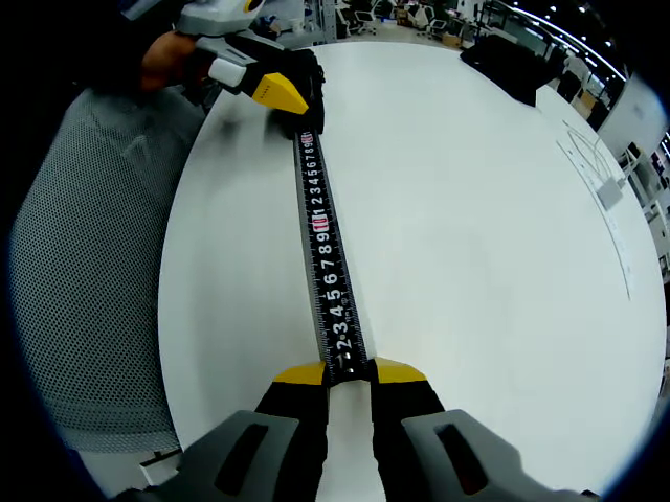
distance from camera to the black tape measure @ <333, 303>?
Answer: 12.8 cm
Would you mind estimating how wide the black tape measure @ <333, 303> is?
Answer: 2.5 cm
